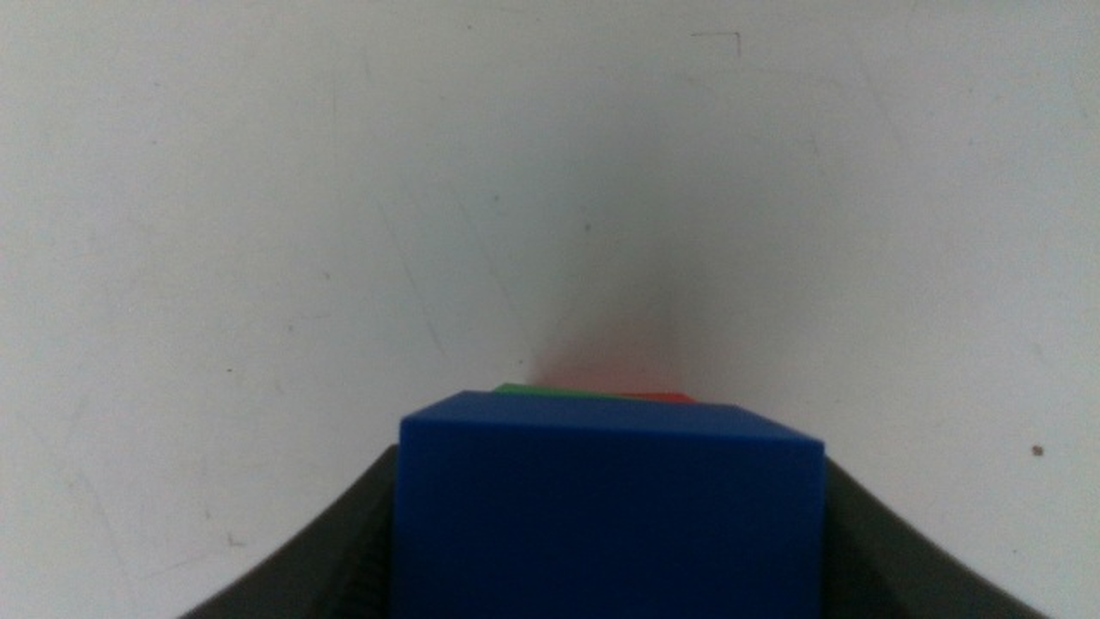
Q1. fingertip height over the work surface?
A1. The tips are 0.127 m up.

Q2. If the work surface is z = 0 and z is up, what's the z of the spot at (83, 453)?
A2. It's 0.000 m up.

